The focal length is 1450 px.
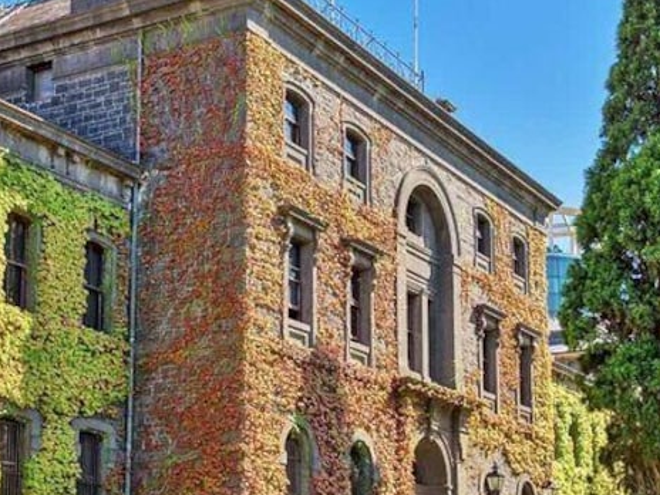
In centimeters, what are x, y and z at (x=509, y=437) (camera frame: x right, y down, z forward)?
(464, 490, 3749)

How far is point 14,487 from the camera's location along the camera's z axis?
2433 cm

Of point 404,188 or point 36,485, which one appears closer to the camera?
point 36,485

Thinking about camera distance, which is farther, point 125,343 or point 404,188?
point 404,188

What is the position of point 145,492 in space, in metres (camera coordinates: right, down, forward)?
(-3.40, 4.53, 26.62)

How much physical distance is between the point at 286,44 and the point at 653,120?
25.8 feet

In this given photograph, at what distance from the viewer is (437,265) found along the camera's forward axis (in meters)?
35.4

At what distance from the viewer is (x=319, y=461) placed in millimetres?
28390

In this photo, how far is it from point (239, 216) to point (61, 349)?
4093 mm

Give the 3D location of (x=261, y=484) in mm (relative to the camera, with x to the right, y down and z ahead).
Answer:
(-1245, 4277, 26086)

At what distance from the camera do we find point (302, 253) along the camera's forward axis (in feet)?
95.6

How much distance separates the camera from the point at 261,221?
27.3 m

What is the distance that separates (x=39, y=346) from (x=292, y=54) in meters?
8.10

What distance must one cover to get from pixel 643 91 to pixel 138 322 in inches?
460

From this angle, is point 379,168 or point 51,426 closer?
point 51,426

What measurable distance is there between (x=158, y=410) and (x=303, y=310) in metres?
3.76

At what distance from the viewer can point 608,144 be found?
3113cm

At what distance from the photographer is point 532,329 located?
40.1m

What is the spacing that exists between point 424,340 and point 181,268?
27.3 feet

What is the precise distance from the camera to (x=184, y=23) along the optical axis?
2824 cm

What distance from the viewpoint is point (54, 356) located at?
25.5 metres
